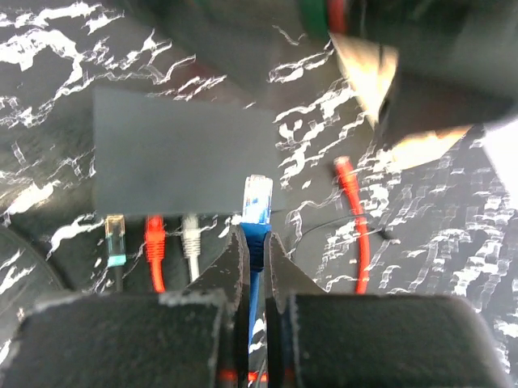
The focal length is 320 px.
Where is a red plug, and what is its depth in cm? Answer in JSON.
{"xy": [155, 238], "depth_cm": 24.2}
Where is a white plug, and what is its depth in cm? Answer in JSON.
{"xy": [191, 234], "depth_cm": 25.6}
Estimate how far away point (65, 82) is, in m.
0.25
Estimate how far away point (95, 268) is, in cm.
23.3
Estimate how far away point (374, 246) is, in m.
0.38
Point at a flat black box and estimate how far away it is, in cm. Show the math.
Location: (178, 158)
Endpoints: (95, 151), (278, 149)
Span in the image = √((278 - 95)² + (151 - 149)²) = 183 px
Physical span ≈ 15.5 cm
Distance from the camera = focal length × physical span / span in the image = 320 × 15.5 / 183 = 27.1 cm
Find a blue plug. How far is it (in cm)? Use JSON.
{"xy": [257, 198], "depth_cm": 14.3}
